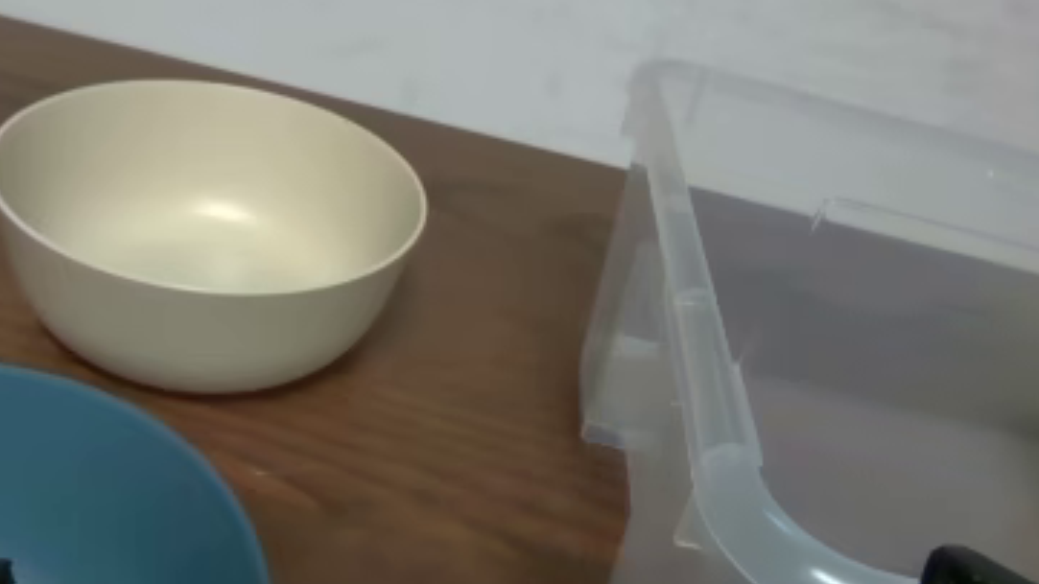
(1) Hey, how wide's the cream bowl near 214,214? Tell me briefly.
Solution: For the cream bowl near 214,214, the width is 0.148 metres.
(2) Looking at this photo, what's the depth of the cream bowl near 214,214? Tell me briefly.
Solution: The depth of the cream bowl near 214,214 is 0.439 metres.
